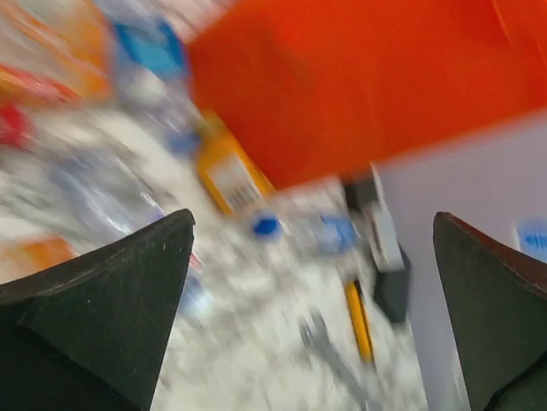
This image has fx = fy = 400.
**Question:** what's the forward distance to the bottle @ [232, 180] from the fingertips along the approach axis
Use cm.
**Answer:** Close to 19.5 cm.

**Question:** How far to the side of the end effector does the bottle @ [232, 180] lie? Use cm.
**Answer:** 10.1 cm left, roughly.

